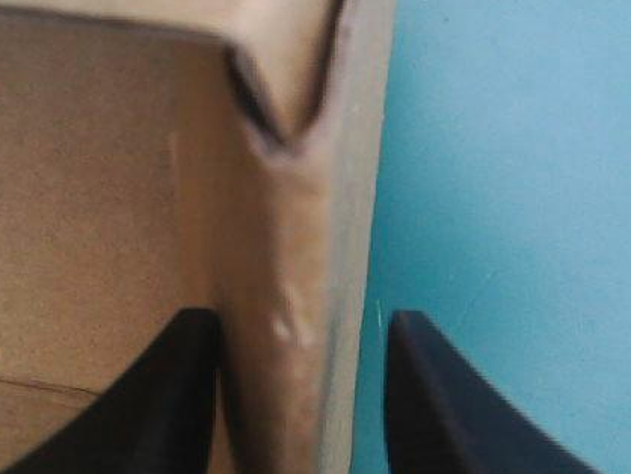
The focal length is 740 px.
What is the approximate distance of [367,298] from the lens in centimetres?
23.7

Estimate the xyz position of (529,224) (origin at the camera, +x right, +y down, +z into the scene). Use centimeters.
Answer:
(6.5, -0.4, 23.0)

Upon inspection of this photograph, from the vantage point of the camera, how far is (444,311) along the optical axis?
235 mm

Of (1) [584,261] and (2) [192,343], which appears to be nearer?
(2) [192,343]

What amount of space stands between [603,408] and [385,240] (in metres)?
0.080

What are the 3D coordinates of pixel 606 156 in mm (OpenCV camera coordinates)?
(87, -24, 225)

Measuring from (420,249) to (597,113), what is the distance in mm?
66

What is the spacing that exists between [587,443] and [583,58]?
0.115m

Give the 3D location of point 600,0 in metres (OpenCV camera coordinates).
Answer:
(0.085, -0.071, 0.221)

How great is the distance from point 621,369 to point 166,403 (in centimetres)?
17.8

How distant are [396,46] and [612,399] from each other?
4.88 inches

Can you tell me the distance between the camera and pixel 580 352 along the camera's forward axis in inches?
9.10

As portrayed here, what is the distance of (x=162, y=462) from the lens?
84 mm

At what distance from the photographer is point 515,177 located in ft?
0.751

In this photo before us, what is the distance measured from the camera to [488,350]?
23.4 centimetres

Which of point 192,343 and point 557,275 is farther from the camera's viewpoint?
point 557,275

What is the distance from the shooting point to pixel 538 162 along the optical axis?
228 millimetres

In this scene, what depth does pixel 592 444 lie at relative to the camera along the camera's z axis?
0.233 m

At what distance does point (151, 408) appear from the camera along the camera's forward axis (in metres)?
0.089

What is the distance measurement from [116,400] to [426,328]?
47mm

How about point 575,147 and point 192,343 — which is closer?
point 192,343
